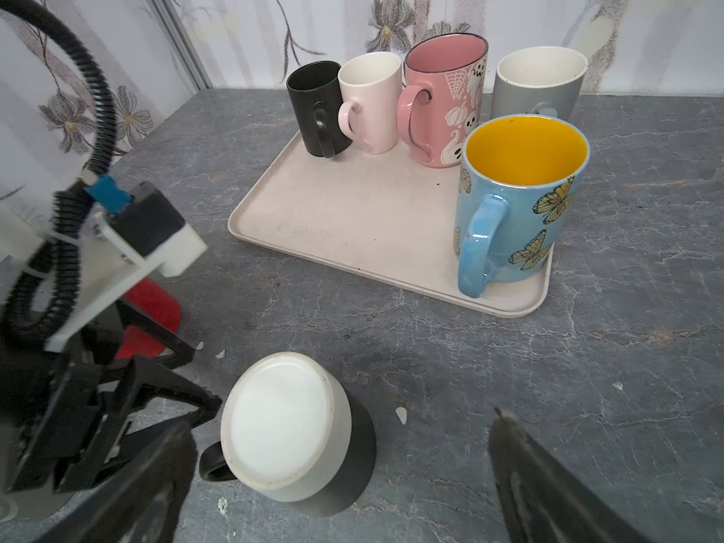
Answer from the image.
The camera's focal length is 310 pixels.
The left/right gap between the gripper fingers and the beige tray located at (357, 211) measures 3 cm right.
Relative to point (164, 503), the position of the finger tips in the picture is higher.
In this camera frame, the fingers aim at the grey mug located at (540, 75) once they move up.
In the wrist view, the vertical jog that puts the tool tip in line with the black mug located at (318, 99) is 8 cm up.
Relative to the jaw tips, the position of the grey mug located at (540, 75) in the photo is higher.
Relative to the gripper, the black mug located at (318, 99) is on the left.
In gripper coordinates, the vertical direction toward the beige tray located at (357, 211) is down.
